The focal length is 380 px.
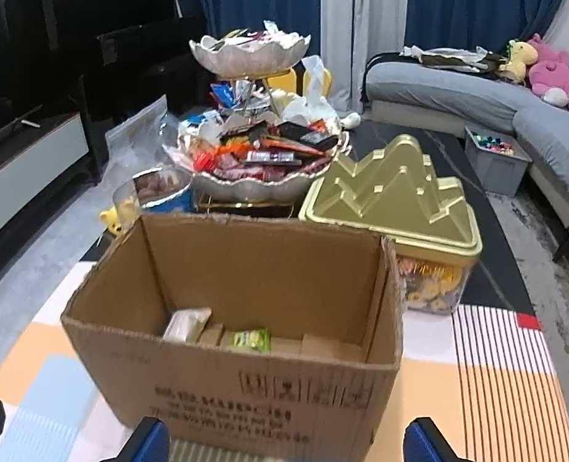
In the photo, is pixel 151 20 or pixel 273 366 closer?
pixel 273 366

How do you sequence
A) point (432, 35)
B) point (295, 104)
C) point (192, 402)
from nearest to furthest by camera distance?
point (192, 402) → point (295, 104) → point (432, 35)

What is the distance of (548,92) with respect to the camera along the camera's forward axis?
5.436ft

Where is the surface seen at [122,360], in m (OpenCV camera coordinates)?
(-0.113, 0.085, 0.235)

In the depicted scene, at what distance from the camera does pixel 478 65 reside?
179.8 centimetres

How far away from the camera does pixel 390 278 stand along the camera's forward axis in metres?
0.28

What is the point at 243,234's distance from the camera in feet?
1.11

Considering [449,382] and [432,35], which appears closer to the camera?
[449,382]

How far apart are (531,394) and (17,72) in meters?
2.10

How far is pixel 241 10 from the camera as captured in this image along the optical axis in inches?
90.41

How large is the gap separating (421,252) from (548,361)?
21.8 cm

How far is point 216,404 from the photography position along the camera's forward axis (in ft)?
0.80

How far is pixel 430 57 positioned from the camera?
1800 mm

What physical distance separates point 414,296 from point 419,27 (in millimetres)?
2440

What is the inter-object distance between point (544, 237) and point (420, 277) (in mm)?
1260

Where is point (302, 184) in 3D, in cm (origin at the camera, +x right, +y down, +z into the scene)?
(2.3, -6.2, 50.5)

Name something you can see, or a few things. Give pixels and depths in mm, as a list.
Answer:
- cardboard box (244,386): 223 mm

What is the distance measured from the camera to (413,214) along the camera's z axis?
1.274ft
